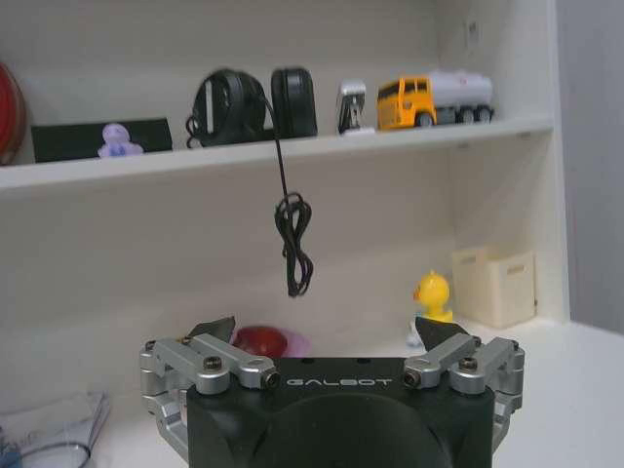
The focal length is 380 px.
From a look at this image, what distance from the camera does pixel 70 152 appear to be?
1.550 feet

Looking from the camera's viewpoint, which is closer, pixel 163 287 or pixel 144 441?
pixel 144 441

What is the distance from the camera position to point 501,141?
70.1 centimetres

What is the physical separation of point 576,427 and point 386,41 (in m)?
0.687

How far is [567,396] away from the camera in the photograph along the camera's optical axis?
45.6 centimetres

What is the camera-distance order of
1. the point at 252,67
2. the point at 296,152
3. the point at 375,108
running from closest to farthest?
1. the point at 296,152
2. the point at 252,67
3. the point at 375,108

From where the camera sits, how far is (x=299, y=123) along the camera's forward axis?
1.510ft

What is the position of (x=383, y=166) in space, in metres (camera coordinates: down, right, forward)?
(-0.141, 0.152, 0.751)

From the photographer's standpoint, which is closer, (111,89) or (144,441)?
(144,441)

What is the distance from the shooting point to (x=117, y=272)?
590 mm

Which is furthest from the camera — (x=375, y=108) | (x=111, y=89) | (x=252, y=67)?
(x=375, y=108)

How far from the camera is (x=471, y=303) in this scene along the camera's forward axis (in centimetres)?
71.0

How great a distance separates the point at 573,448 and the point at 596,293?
27.87 inches

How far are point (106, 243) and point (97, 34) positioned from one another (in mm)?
308

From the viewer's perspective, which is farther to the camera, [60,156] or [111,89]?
[111,89]

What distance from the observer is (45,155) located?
0.465 m

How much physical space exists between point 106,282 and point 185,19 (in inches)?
16.92

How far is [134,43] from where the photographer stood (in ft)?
1.879

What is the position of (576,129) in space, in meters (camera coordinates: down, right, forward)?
(-0.264, 0.655, 0.913)

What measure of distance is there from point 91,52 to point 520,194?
0.740 m

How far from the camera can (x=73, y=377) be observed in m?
0.581

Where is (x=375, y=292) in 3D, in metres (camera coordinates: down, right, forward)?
(0.110, 0.140, 0.773)

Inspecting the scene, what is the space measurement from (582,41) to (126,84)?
994mm
